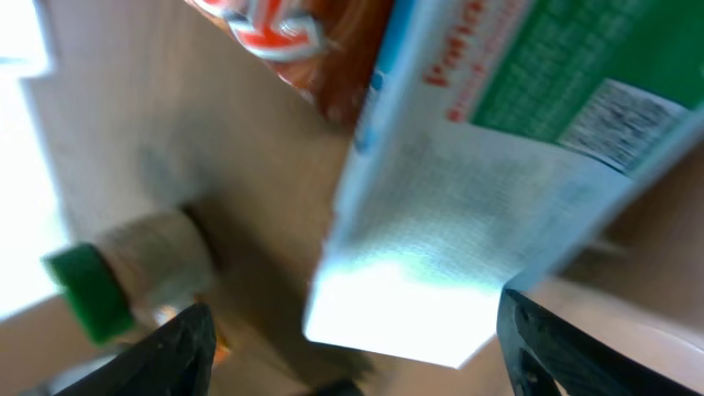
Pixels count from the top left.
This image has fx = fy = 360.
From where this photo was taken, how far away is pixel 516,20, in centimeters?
6.9 centimeters
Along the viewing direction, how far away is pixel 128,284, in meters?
0.214 meters
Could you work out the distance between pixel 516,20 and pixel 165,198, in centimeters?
27.2 centimeters
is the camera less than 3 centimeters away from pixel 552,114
no
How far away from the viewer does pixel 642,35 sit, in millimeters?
66 millimeters
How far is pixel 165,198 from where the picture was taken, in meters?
0.275 meters
